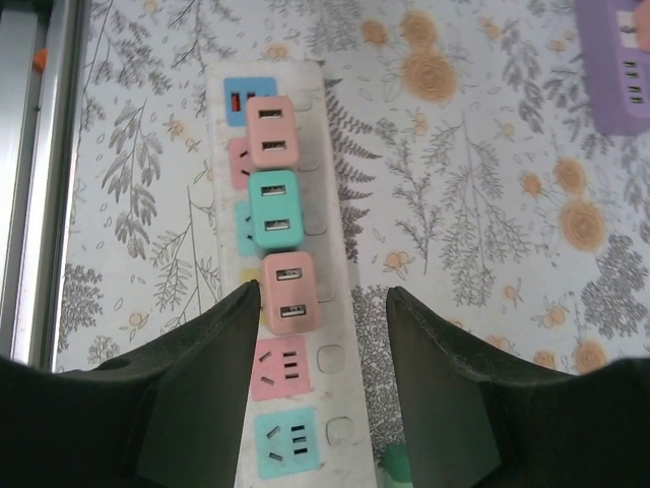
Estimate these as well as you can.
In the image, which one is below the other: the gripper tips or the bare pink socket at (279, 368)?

The bare pink socket at (279, 368).

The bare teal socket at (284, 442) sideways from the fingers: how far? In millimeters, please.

Left by 22 mm.

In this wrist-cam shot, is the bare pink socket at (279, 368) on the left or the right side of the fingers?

Left.

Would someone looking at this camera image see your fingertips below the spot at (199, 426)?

No.

